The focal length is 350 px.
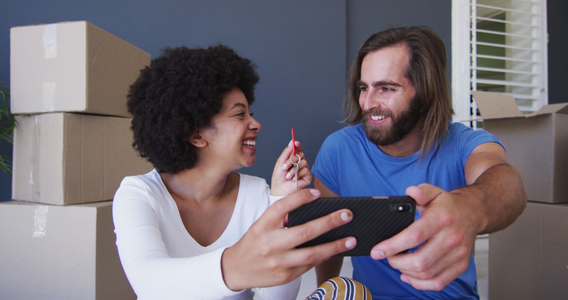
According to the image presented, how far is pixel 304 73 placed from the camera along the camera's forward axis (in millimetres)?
2283

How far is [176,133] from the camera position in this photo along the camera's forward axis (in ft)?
3.21

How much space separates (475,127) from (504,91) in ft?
1.72

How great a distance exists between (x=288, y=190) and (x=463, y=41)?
2.35 meters

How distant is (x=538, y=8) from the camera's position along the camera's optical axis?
9.39ft

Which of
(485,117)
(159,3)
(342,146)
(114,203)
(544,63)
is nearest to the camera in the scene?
(114,203)

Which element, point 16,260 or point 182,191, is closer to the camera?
point 182,191

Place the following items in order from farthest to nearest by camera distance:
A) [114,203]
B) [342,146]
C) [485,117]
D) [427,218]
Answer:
[485,117] → [342,146] → [114,203] → [427,218]

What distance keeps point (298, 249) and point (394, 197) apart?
17 cm

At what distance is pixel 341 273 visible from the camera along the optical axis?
6.83ft

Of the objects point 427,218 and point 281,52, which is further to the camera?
point 281,52

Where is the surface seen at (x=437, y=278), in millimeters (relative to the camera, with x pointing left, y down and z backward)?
(-235, 197, -544)

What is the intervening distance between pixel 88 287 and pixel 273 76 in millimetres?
1490

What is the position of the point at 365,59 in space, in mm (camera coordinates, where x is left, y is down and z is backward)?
(-297, -329, -1286)

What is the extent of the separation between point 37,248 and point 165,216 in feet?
2.78

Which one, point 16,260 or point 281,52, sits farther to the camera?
point 281,52

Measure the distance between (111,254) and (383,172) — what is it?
42.5 inches

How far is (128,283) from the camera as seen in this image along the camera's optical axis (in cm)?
150

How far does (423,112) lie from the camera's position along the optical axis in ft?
4.09

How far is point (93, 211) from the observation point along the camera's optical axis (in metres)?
1.31

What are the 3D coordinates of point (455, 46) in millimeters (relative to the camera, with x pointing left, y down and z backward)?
(-1295, -780, -2674)

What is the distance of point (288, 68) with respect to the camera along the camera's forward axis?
226 cm

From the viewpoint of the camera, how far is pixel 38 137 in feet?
4.61
